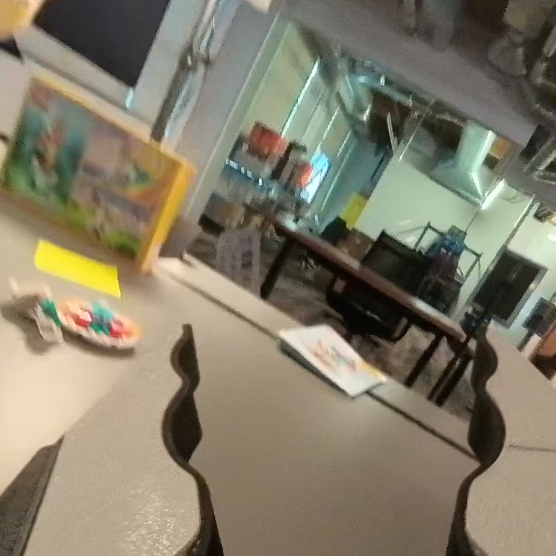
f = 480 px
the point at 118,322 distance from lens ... 0.412 metres
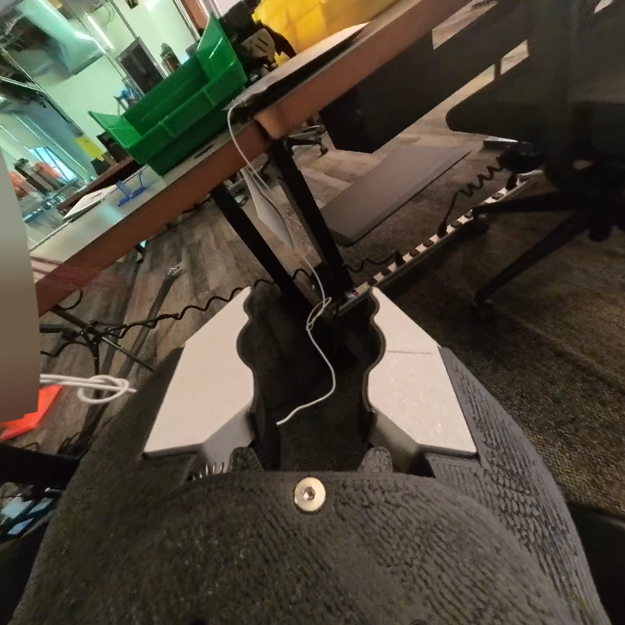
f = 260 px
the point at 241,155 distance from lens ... 0.334 metres
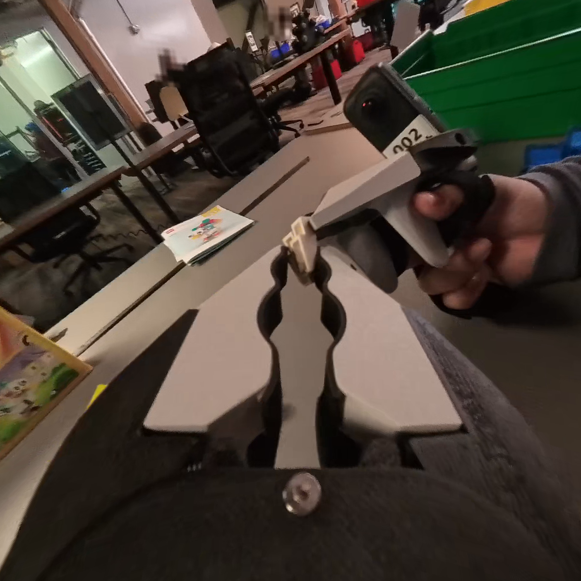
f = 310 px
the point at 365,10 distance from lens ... 3.611 metres
